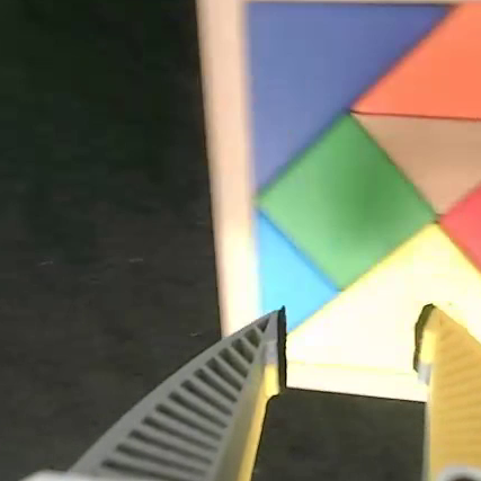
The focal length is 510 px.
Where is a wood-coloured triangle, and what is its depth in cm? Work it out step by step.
Location: (447, 157)
Edge pixels: (447, 211), (452, 119)
Size in the image = √((452 - 447)² + (211 - 119)²) = 92 px
True size ≈ 2.4 cm
Distance = focal length × true size / size in the image = 510 × 2.4 / 92 = 13.3 cm
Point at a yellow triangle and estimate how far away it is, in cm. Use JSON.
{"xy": [359, 333], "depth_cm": 15.7}
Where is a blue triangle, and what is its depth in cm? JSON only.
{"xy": [317, 53], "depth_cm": 12.7}
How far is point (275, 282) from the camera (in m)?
0.15
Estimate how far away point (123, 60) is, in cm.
13.5
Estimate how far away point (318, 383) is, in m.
0.17
